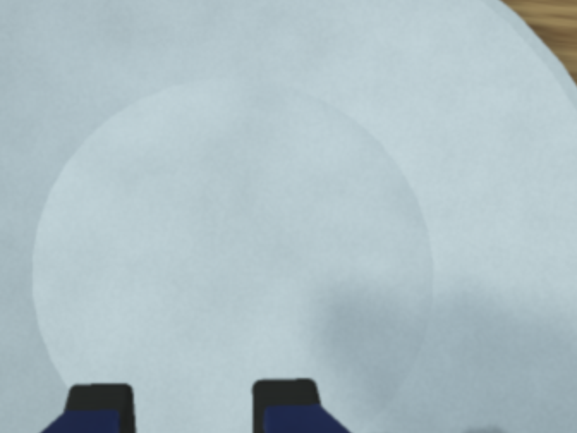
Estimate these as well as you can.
1. What's the distance to the plate at <241, 234> from the camera position in centimeters?
17.1 cm
2. From the camera, how far is point <390, 401> in centimeters?
16.5 cm
3. Give me the depth of point <402, 308>. Use centimeters.
17.0 cm
4. Can you measure point <141, 67> to the plate at <241, 234> in centimeters?
4.7 cm
5. For this image, determine the depth of point <141, 67>. Use centimeters.
17.6 cm
6. What's the camera depth reading for point <449, 110> in centimeters?
17.5 cm
7. What depth does the camera see point <95, 169> at in centimeters?
17.1 cm
8. Please verify whether the lens is less than 7 cm from point <467, 236>.
no
